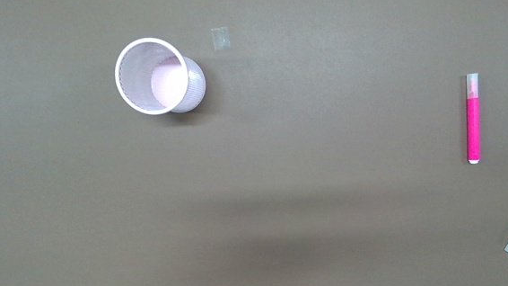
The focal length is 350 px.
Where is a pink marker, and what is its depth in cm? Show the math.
Position in the image: (473, 106)
Edge pixels: (473, 74), (473, 164)
Size in the image = 164 - 74 = 90 px
Physical size: about 13.2 cm
Distance from the camera = focal length * physical size / size in the image = 350 * 13.2 / 90 = 51.3 cm
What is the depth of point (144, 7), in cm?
49.7
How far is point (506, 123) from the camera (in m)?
0.52
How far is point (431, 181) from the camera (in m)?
0.54
